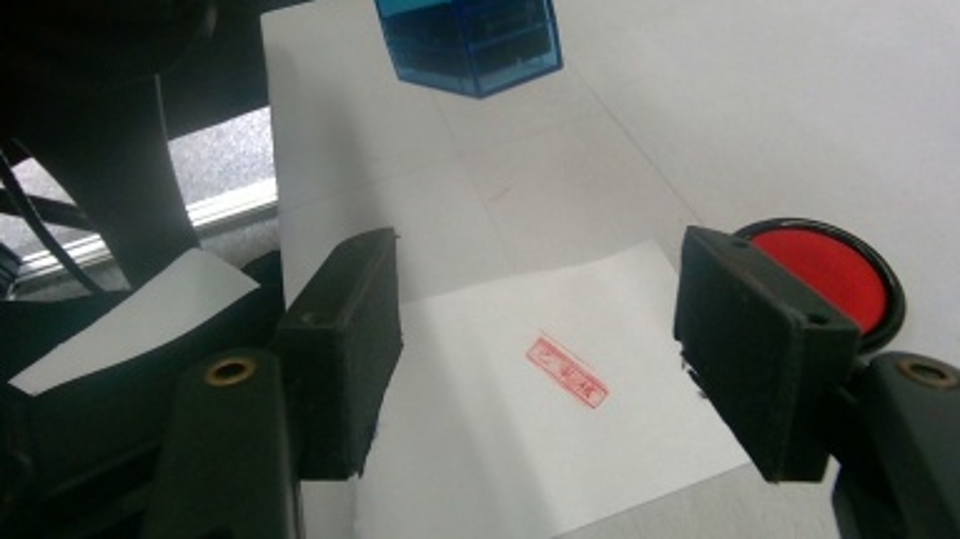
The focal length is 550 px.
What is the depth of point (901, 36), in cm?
33.6
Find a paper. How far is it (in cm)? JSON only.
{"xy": [194, 289], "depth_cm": 29.9}
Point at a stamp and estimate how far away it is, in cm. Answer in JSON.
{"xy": [547, 357], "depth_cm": 22.3}
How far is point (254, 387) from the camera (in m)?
0.065
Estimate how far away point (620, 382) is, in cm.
21.2
